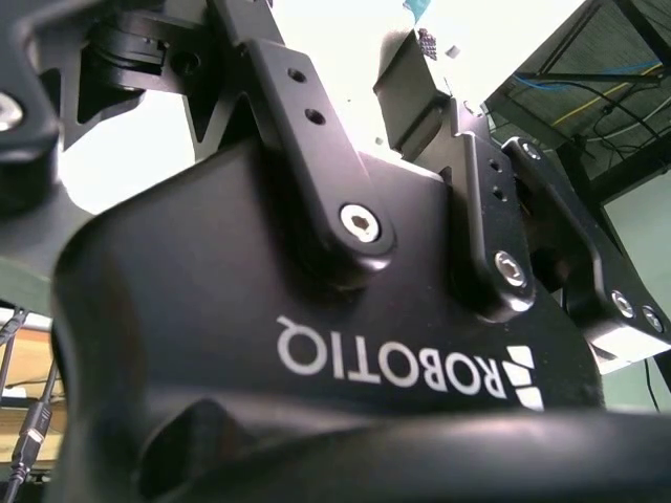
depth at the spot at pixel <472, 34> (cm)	22.6
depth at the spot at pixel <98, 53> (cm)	10.3
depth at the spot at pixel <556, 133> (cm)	134.9
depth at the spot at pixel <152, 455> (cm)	4.9
